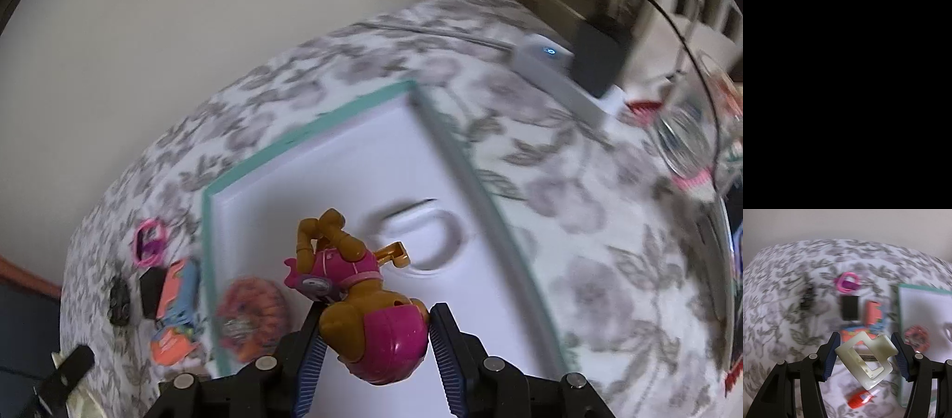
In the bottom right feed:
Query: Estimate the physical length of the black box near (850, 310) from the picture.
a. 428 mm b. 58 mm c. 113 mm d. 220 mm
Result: b. 58 mm
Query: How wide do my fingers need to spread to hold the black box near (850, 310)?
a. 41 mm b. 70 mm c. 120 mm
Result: a. 41 mm
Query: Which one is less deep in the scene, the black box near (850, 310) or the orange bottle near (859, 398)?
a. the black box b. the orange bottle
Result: b. the orange bottle
